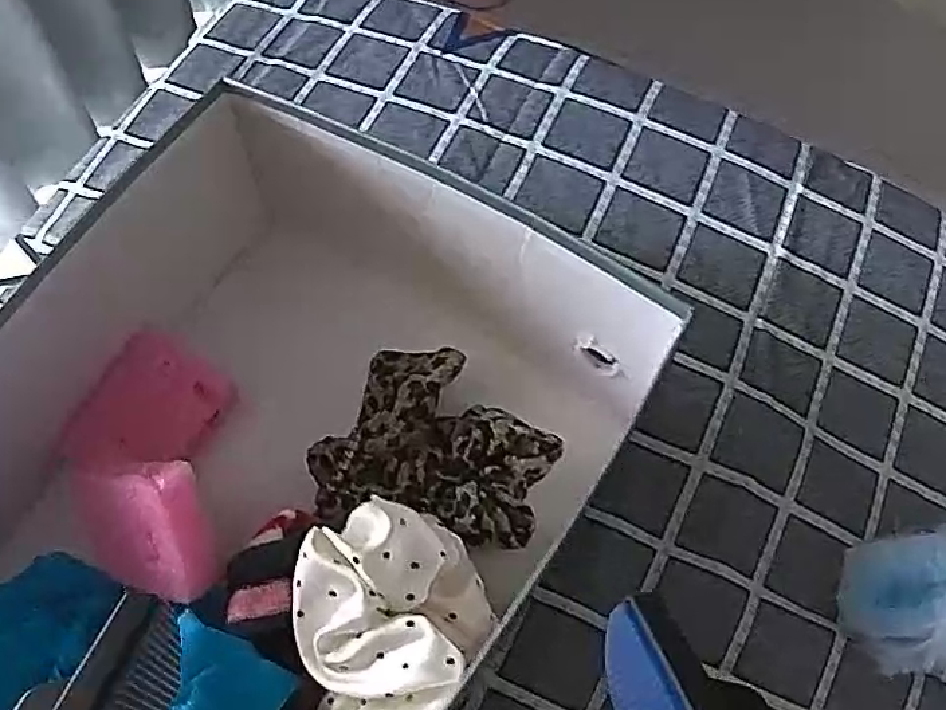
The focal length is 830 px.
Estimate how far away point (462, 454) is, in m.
0.307
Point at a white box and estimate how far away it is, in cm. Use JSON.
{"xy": [248, 175], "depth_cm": 35.3}
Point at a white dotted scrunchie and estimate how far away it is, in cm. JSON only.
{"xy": [384, 618], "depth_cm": 24.2}
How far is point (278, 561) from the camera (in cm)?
26.5
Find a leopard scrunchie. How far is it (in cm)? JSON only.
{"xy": [431, 447], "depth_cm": 31.8}
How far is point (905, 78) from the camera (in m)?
1.118
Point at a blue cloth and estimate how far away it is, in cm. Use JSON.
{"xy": [20, 636], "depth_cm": 27.0}
